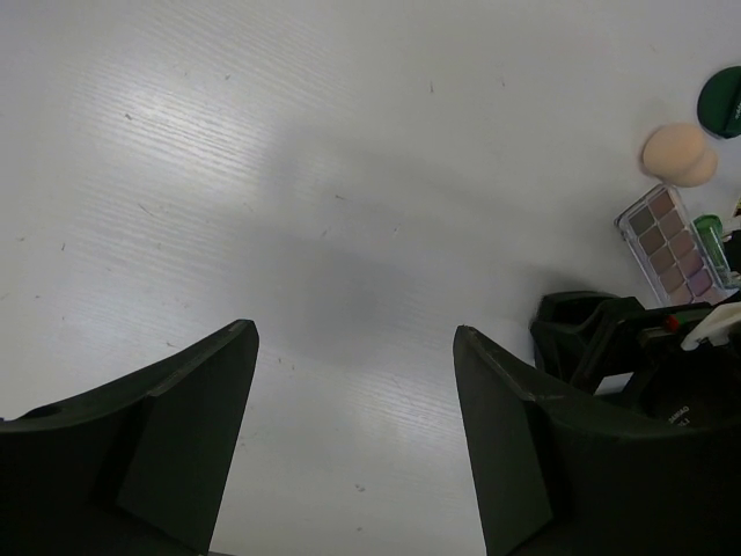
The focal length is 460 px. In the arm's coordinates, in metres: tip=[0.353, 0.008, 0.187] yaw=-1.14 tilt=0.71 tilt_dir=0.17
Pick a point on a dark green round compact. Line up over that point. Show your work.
Dark green round compact: at (719, 104)
Going straight down, the gripper lands at: (309, 256)
Error right in the image ≈ 0.314 m
Error up in the image ≈ 0.111 m
Image right, in the arm's axes = (cos(yaw), sin(yaw)) = (cos(-1.14), sin(-1.14)) = (0.418, -0.909)
Image up, in the arm's axes = (-sin(yaw), cos(yaw)) = (0.909, 0.418)
Move = error right * image right + error up * image up = 0.314 * (0.418, -0.909) + 0.111 * (0.909, 0.418) = (0.232, -0.239) m
New position = tip + move = (0.353, 0.008) + (0.232, -0.239) = (0.585, -0.231) m
Length of the move = sqrt(0.232^2 + (-0.239)^2) = 0.333 m
Lined up to begin with (within 0.02 m)? 0.333 >= 0.02, so no
